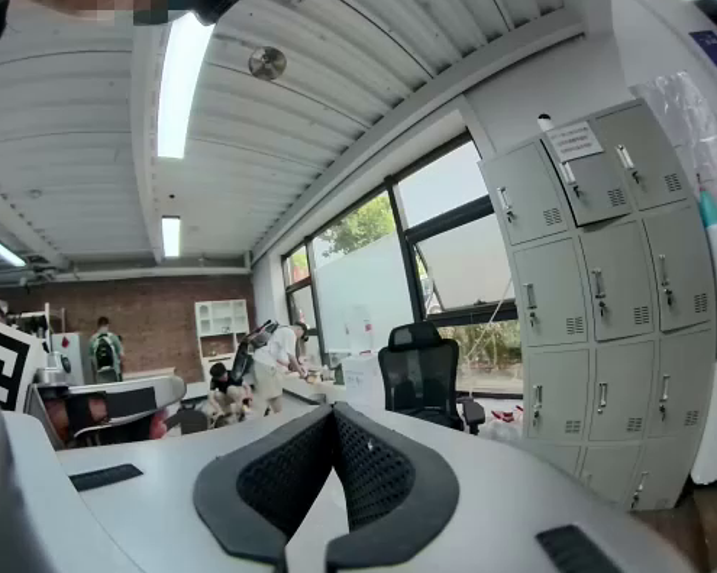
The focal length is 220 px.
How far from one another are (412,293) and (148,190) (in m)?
2.80

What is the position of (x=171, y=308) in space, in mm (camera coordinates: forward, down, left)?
(3140, 378, 3403)

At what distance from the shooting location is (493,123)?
1198mm

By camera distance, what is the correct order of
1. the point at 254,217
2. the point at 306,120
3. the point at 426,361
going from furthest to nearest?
1. the point at 254,217
2. the point at 306,120
3. the point at 426,361

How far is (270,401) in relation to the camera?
2.06 m

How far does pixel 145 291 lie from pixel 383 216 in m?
4.21

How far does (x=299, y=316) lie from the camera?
357.2 centimetres

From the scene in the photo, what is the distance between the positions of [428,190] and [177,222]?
8.426ft

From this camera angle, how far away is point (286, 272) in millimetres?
3783

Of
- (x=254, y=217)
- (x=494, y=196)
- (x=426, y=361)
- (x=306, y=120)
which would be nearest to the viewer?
(x=494, y=196)

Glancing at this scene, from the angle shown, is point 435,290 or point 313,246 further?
point 313,246

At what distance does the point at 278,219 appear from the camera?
3111mm

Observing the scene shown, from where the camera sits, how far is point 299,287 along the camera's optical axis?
137.15 inches

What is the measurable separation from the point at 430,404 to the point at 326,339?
206.8 centimetres

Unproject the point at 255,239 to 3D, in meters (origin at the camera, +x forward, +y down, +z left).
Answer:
(3.606, -0.867, 1.823)

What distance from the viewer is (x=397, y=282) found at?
85.48 inches

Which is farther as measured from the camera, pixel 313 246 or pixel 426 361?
pixel 313 246

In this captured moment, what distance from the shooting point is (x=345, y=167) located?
2.04 meters

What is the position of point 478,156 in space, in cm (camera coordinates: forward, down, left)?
(156.5, -105.6, -99.7)

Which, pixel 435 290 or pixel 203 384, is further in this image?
pixel 203 384

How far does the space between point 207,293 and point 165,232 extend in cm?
202.5

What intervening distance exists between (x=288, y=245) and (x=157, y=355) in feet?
10.26

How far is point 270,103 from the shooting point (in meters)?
1.29
